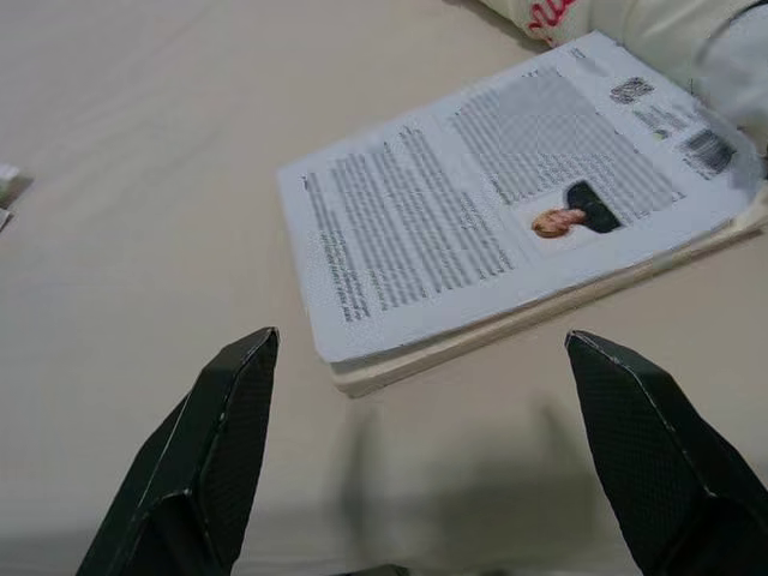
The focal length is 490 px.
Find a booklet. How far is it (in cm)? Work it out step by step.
Location: (504, 205)
Endpoints: (300, 286), (716, 116)
Size in pixels = √((716 − 300)² + (286 − 116)²) = 449 px
Real size ≈ 20.4 cm
Distance = focal length × real size ÷ size in pixels = 490 × 20.4 ÷ 449 = 22.3 cm
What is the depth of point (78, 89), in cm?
44.3
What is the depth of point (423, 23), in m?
0.362
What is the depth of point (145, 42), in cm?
46.5
